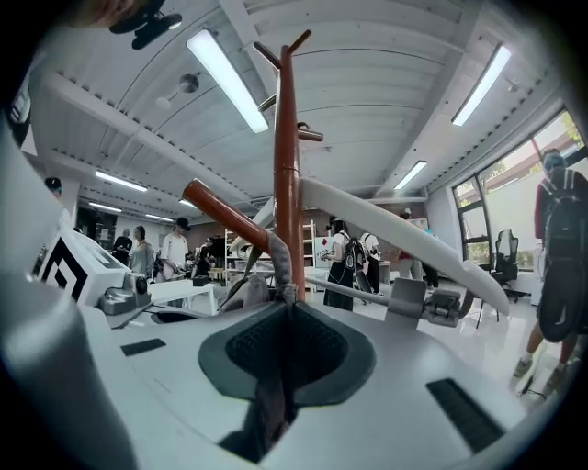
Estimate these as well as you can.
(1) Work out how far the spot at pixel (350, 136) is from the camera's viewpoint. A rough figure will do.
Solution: 189 centimeters or so.
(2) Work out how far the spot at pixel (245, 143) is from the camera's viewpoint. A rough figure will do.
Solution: 203 centimeters or so.
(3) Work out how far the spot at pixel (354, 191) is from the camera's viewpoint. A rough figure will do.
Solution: 377 centimeters or so.
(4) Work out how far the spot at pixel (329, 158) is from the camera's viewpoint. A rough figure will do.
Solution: 249 centimeters or so.
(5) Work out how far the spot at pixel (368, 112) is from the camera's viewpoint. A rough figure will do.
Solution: 139 centimeters or so.
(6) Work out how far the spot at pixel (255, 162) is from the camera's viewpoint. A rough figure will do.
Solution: 258 centimeters or so.
